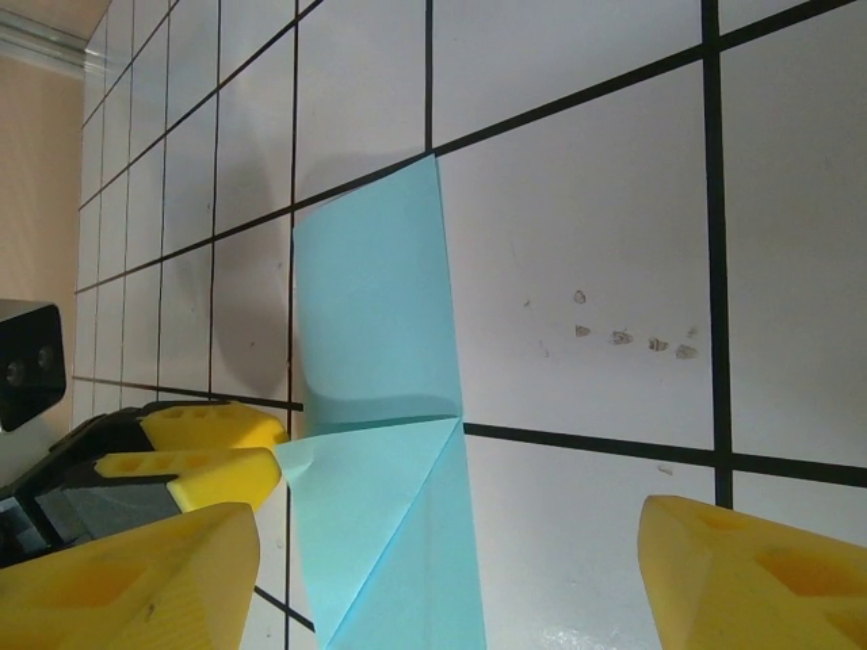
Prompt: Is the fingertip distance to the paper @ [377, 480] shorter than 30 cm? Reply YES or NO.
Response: YES.

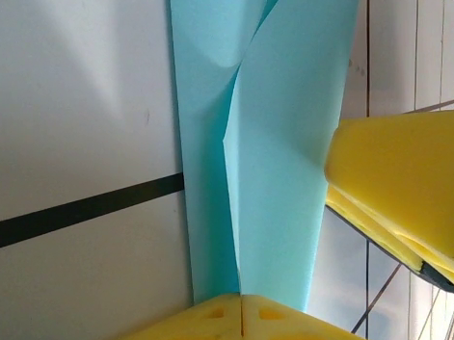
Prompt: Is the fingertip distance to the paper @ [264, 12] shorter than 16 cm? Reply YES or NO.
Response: YES.

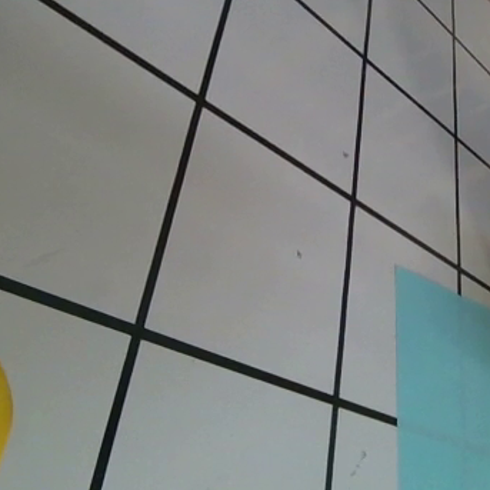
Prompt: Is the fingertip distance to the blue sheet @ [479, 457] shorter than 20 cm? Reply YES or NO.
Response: NO.

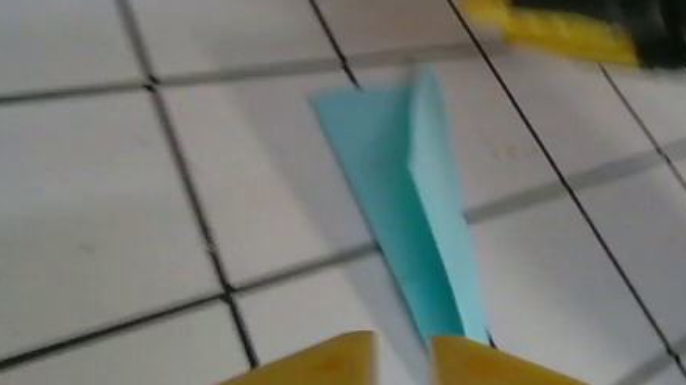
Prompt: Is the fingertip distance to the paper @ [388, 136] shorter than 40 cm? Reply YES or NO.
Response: YES.

